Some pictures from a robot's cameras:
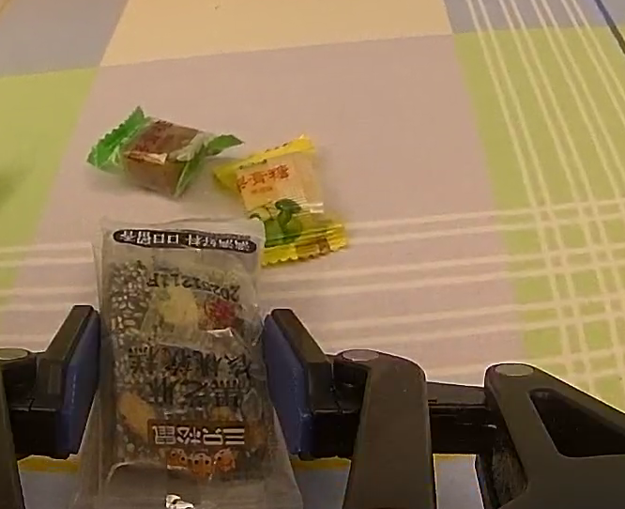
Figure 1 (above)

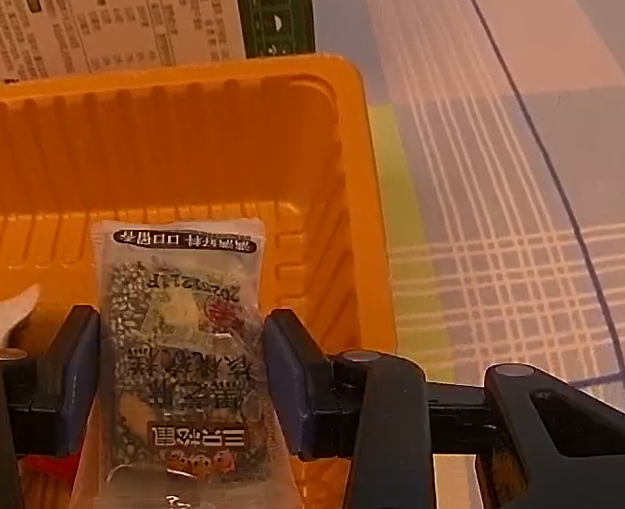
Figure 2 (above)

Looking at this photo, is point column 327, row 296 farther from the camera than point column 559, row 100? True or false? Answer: false
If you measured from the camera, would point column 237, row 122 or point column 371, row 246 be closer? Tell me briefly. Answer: Point column 371, row 246, by the look of it.
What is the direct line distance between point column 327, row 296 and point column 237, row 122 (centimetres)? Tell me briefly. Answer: approx 8.6 cm
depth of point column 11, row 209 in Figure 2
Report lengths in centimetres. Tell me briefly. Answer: 33.3 cm from the camera.
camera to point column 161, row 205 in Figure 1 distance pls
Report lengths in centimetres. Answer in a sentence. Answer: Its depth is about 22.2 cm.
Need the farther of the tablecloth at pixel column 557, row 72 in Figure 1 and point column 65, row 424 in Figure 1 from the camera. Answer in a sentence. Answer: That's the tablecloth at pixel column 557, row 72 in Figure 1.
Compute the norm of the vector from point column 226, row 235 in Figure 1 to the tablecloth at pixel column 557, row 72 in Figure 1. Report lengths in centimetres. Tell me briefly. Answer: Estimated: 16.6 cm.
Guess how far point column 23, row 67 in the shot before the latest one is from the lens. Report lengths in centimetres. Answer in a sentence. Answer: It's roughly 28.3 cm from the lens.
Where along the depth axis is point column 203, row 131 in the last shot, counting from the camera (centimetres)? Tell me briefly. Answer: 30.3 cm, roughly.
